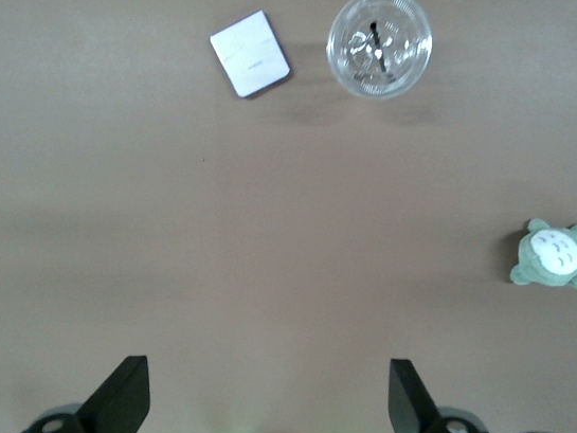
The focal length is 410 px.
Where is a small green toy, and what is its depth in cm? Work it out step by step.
Location: (557, 257)
Opposite edges: (554, 285), (560, 229)
Size in the image = sqrt((560 - 554)^2 + (285 - 229)^2) = 56 px
Physical size ≈ 7.2 cm
Distance from the camera = focal length * physical size / size in the image = 410 * 7.2 / 56 = 52.7 cm
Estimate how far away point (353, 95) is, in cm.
53.9
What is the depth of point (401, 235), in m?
0.580
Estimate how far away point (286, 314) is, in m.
0.618
